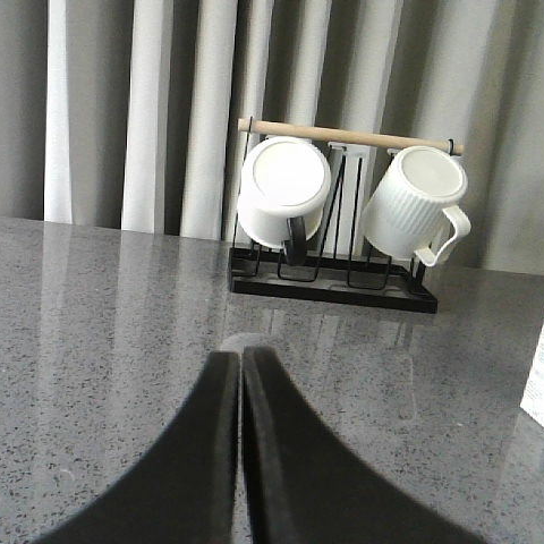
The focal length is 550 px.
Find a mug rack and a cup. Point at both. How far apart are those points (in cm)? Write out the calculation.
Mug rack: at (377, 282), depth ~ 66.6 cm
Cup: at (423, 186), depth ~ 53.9 cm
Difference across the image ~ 10.2 cm
Depth difference = 66.6 - 53.9 = 12.7 cm
Distance = sqrt(difference across the image**2 + depth difference**2) = sqrt(10.2**2 + 12.7**2) = 16.3 cm
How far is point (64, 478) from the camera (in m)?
0.29
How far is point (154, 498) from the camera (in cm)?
6.6
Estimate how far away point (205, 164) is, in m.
0.75
